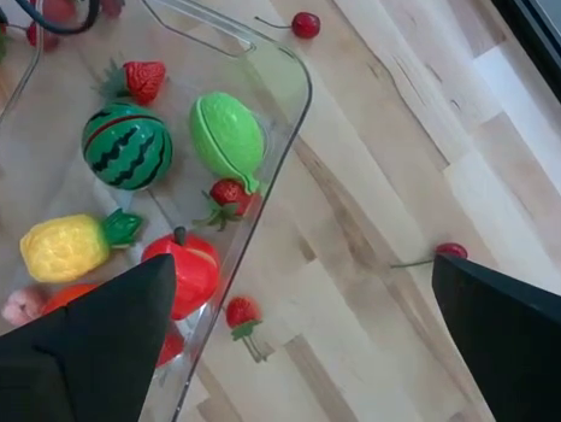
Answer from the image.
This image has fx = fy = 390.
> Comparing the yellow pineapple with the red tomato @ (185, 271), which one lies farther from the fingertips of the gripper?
the yellow pineapple
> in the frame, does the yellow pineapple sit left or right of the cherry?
left
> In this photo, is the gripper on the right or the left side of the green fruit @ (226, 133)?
right
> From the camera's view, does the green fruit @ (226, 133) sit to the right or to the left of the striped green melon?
right
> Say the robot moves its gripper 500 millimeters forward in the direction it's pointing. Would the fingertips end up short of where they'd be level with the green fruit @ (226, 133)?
no
